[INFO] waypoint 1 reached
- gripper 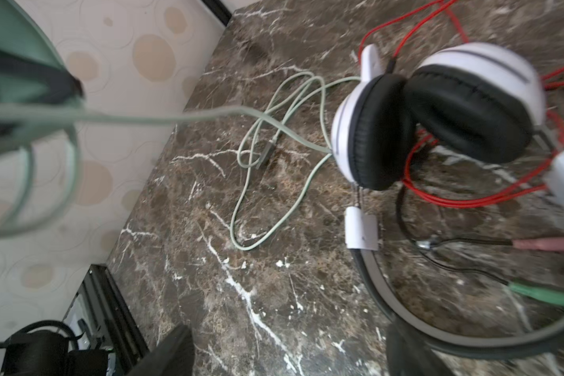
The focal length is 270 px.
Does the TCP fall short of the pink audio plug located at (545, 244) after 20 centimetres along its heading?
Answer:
Nope
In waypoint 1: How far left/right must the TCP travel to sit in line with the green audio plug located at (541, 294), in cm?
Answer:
right by 17.6
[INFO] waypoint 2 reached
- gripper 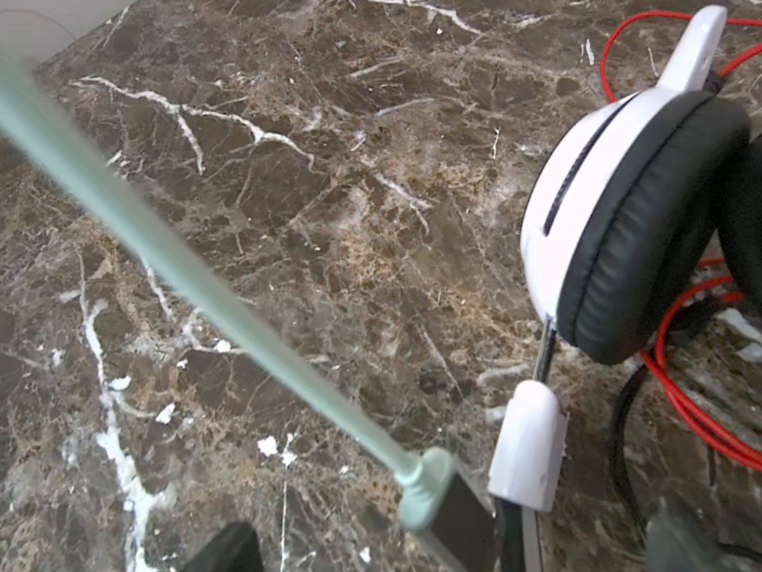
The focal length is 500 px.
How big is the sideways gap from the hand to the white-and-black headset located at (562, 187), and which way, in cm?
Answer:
right by 3.8
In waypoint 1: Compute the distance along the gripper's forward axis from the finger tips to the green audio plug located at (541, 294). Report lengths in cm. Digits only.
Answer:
6.9
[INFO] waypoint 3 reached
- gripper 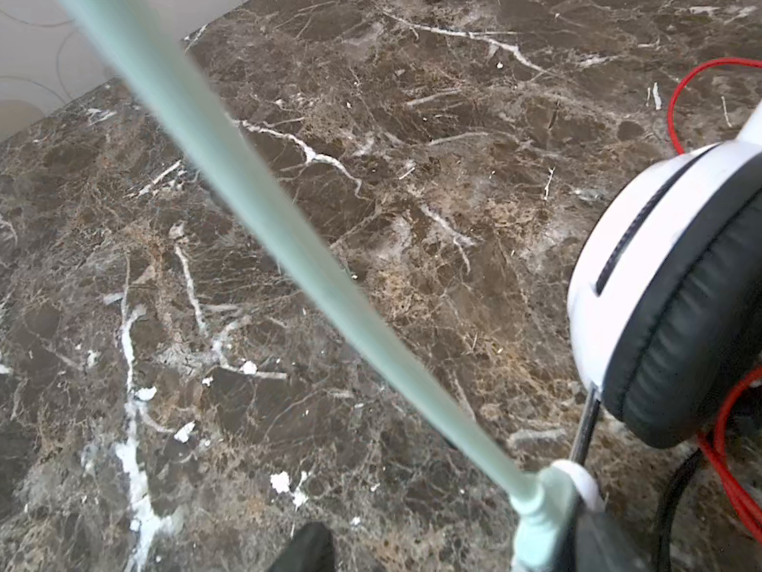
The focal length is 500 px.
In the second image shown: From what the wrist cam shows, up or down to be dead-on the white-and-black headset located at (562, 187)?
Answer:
up
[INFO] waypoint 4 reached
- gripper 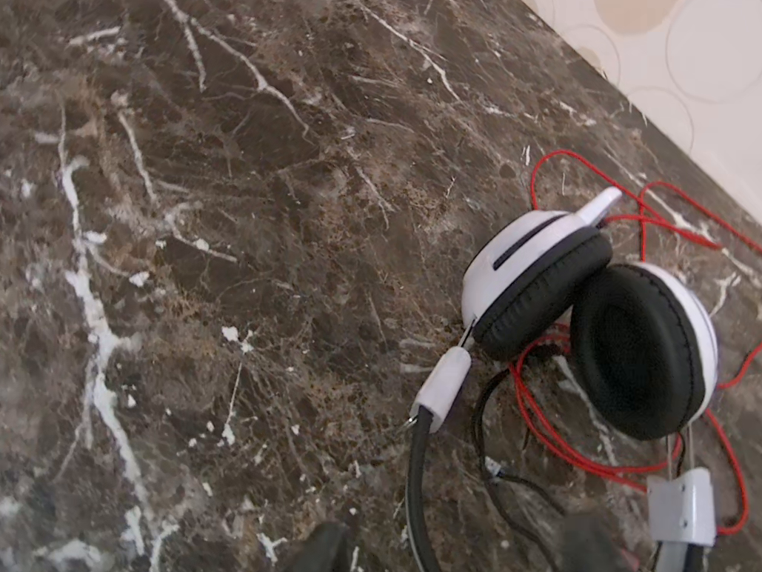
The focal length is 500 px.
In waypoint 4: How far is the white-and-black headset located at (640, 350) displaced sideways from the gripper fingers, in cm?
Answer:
right by 11.1
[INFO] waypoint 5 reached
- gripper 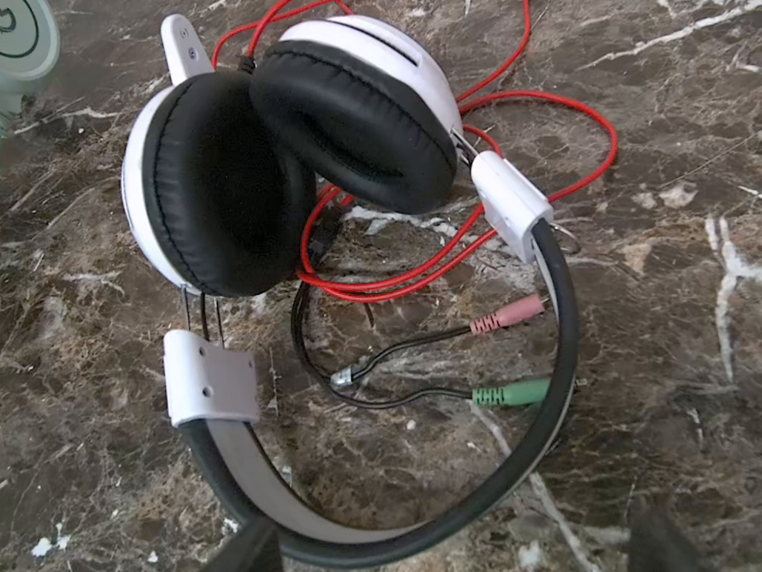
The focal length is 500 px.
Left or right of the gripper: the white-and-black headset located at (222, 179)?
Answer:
left
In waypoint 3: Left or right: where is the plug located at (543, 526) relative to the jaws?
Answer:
right
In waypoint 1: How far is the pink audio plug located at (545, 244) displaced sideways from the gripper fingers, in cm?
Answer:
right by 18.7
